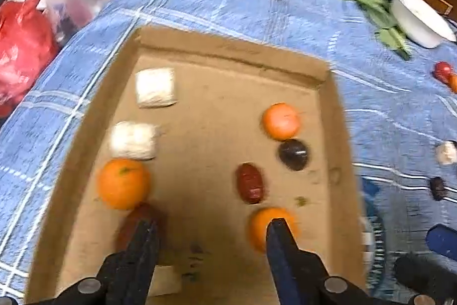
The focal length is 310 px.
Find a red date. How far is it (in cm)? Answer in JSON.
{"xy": [248, 176], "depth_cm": 22.3}
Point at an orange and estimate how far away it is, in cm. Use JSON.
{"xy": [124, 180], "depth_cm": 19.1}
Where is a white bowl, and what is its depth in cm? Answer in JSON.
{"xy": [419, 21], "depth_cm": 38.9}
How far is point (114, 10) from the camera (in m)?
0.337
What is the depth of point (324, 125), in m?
0.285
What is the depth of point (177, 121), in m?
0.263
